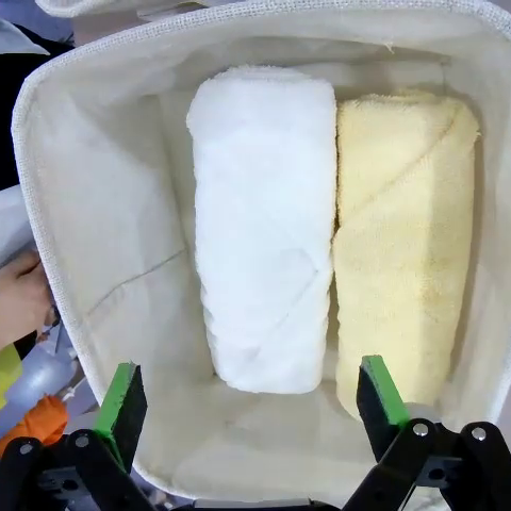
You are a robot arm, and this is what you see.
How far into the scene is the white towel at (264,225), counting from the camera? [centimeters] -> That's 20.6 cm.
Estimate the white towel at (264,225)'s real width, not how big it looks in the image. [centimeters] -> That'd be about 7.9 cm.
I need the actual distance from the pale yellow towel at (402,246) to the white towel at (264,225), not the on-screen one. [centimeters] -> About 7.5 cm apart.
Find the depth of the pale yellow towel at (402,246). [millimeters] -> I'd estimate 192 mm.
